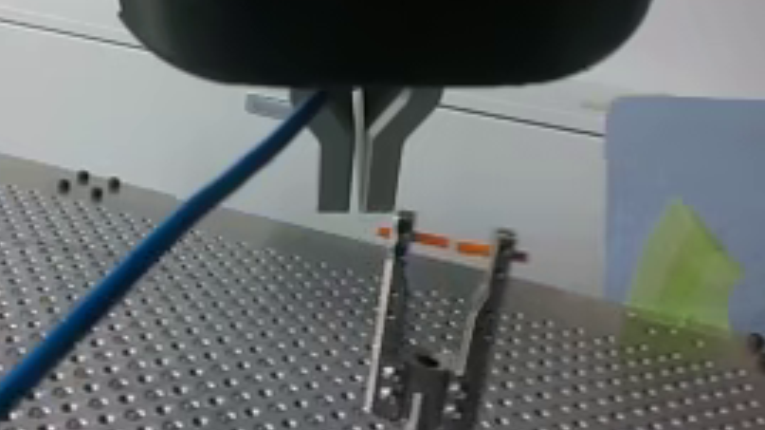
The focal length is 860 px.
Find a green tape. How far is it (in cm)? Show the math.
Location: (686, 274)
Edges: (676, 322), (705, 226)
Apparent size = sqrt((705 - 676)^2 + (322 - 226)^2) = 100 px
Actual size ≈ 7.2 cm
Depth = focal length * actual size / apparent size = 860 * 7.2 / 100 = 61.9 cm
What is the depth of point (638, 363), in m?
0.548
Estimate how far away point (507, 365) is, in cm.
52.0
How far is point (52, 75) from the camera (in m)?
1.256
